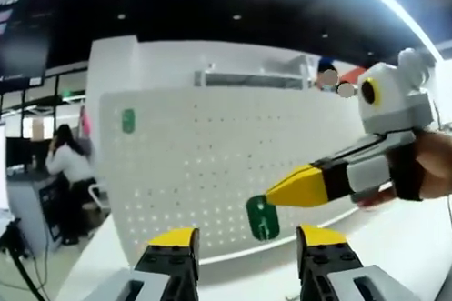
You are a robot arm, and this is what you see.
the green sticker located at (263, 217) breadth (mm): 22
the pegboard located at (206, 149) to the green sticker located at (263, 217) dist (mm): 235
the green sticker located at (263, 217) camera depth (mm): 146
